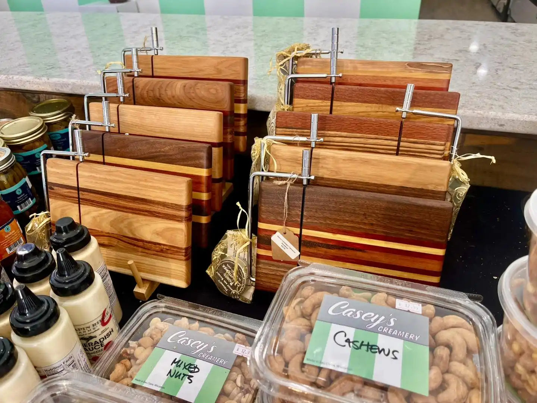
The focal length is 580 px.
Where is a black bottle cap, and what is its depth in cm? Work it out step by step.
Position in the image: (33, 312)
Edge pixels: (15, 287), (47, 330)
Size in pixels = sqrt((47 - 15)^2 + (330 - 287)^2) = 54 px
Physical size: about 5.5 cm
Depth = focal length * physical size / size in pixels = 580 * 5.5 / 54 = 59.1 cm
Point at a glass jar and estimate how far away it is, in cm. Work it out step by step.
Position in the image: (56, 120)
Edge pixels: (50, 99), (64, 150)
Size in pixels = sqrt((64 - 50)^2 + (150 - 99)^2) = 53 px
Physical size: about 9.0 cm
Depth = focal length * physical size / size in pixels = 580 * 9.0 / 53 = 98.5 cm
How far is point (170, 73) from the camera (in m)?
0.89
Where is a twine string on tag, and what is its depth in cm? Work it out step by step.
Position in the image: (286, 195)
Edge pixels: (283, 233), (291, 172)
Size in pixels = sqrt((291 - 283)^2 + (233 - 172)^2) = 62 px
Physical size: about 7.8 cm
Depth = focal length * physical size / size in pixels = 580 * 7.8 / 62 = 73.0 cm
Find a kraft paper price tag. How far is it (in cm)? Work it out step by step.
Position in the image: (285, 245)
Edge pixels: (279, 229), (290, 261)
Size in pixels = sqrt((290 - 279)^2 + (261 - 229)^2) = 34 px
Physical size: about 4.3 cm
Depth = focal length * physical size / size in pixels = 580 * 4.3 / 34 = 73.4 cm
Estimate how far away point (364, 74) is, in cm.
80.2
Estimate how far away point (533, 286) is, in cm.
57.0
